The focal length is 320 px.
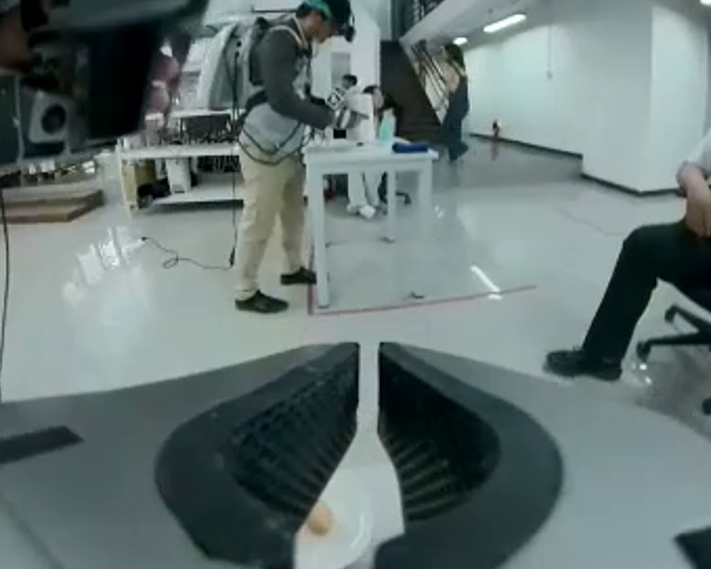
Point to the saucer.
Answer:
(342, 525)

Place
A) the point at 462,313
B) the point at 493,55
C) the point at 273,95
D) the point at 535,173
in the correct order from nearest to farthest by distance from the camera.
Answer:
the point at 273,95
the point at 462,313
the point at 535,173
the point at 493,55

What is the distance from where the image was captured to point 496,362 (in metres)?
1.29

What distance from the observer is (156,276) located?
194.4 cm

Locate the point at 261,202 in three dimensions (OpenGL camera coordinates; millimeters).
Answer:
(-453, 372, -1436)

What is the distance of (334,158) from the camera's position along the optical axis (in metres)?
1.31

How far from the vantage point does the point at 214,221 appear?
9.180 feet

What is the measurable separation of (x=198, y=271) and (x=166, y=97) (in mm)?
2071

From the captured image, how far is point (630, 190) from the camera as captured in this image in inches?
119.94

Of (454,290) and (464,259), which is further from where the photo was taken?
(464,259)

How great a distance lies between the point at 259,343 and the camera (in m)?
1.47

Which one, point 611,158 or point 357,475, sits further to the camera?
point 611,158

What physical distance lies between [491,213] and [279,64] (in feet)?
7.84

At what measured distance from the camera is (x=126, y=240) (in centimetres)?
242.6

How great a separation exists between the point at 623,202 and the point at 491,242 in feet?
7.18

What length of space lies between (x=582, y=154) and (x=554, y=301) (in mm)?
3499

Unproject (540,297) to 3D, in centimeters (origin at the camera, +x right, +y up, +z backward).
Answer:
(100.8, -11.3, -162.5)

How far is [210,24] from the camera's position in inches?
79.93
